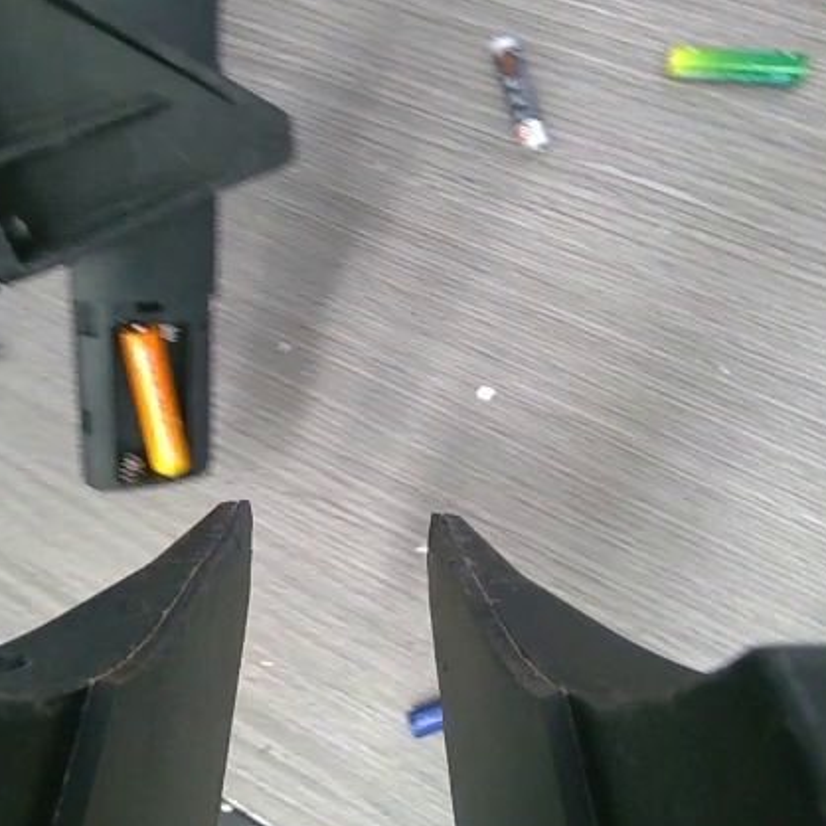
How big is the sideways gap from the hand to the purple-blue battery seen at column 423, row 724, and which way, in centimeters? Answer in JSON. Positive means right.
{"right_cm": 2.9}

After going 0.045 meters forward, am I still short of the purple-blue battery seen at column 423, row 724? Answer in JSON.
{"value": false}

